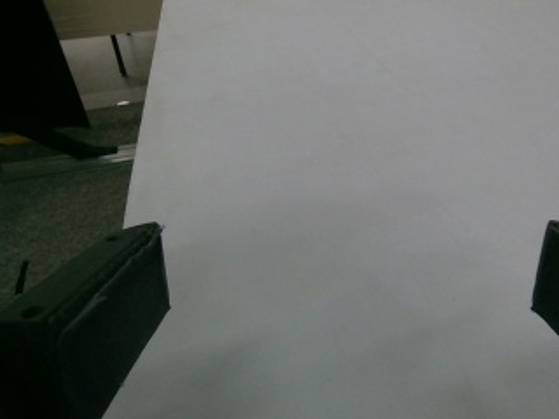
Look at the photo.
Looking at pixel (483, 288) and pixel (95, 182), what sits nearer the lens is pixel (483, 288).
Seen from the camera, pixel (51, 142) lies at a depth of 0.921 m.
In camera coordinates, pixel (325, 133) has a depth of 0.219 m.
